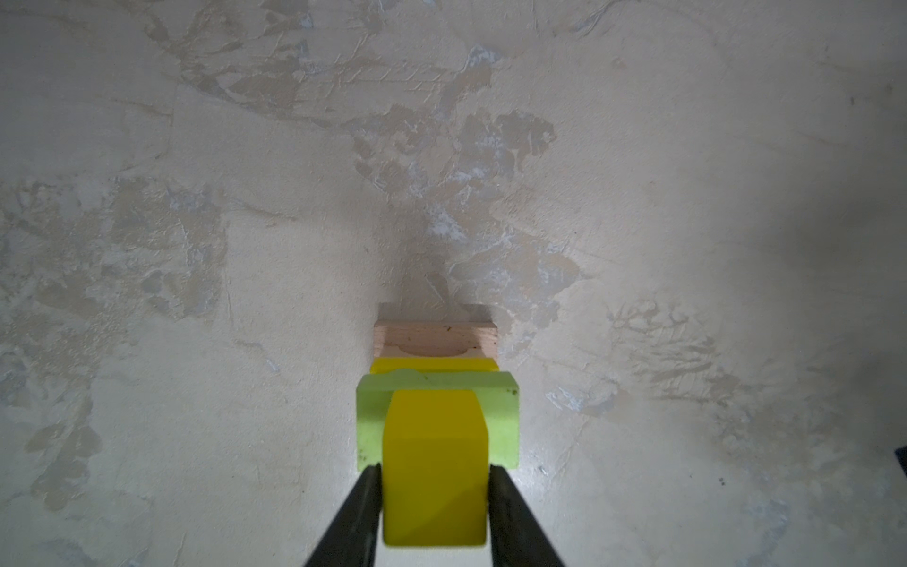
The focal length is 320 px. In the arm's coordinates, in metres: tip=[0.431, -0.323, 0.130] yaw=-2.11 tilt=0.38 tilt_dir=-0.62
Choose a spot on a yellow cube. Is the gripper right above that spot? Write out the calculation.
Yellow cube: at (436, 432)
Going straight down, the gripper lands at: (433, 457)
Offset right in the image ~ 0.001 m
Offset up in the image ~ 0.010 m
Image right, in the arm's axes = (cos(yaw), sin(yaw)) = (cos(-2.11), sin(-2.11)) = (-0.513, -0.858)
Image up, in the arm's axes = (-sin(yaw), cos(yaw)) = (0.858, -0.513)
Move = offset right * image right + offset up * image up = 0.001 * (-0.513, -0.858) + 0.010 * (0.858, -0.513) = (0.008, -0.006) m
Goal = tip + move = (0.431, -0.323) + (0.008, -0.006) = (0.439, -0.329) m
Distance to move = sqrt(0.008**2 + (-0.006)**2) = 0.010 m
Lined up (within 0.02 m)? 0.010 < 0.02, so yes
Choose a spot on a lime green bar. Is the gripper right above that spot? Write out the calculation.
Lime green bar: at (496, 388)
Going straight down, the gripper lands at: (433, 457)
Offset right in the image ~ 0.025 m
Offset up in the image ~ 0.009 m
Image right, in the arm's axes = (cos(yaw), sin(yaw)) = (cos(-2.11), sin(-2.11)) = (-0.513, -0.858)
Image up, in the arm's axes = (-sin(yaw), cos(yaw)) = (0.858, -0.513)
Move = offset right * image right + offset up * image up = 0.025 * (-0.513, -0.858) + 0.009 * (0.858, -0.513) = (-0.005, -0.026) m
Goal = tip + move = (0.431, -0.323) + (-0.005, -0.026) = (0.426, -0.349) m
Distance to move = sqrt((-0.005)**2 + (-0.026)**2) = 0.026 m
Lined up (within 0.02 m)? 0.026 >= 0.02, so no
